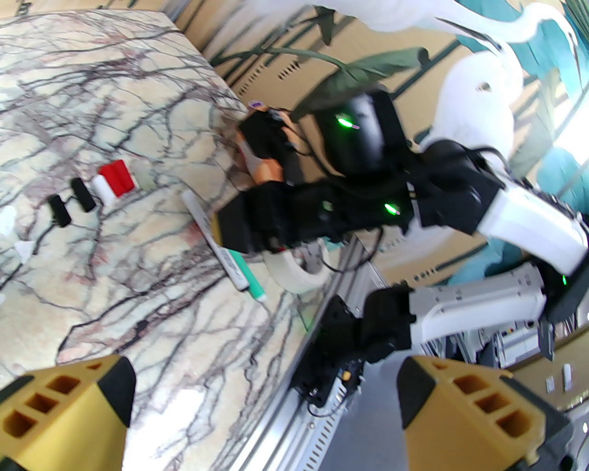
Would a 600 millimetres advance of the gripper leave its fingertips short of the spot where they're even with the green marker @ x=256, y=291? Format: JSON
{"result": false}
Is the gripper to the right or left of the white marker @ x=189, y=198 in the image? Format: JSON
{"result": "right"}
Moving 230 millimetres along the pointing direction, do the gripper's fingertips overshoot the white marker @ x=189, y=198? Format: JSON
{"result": false}
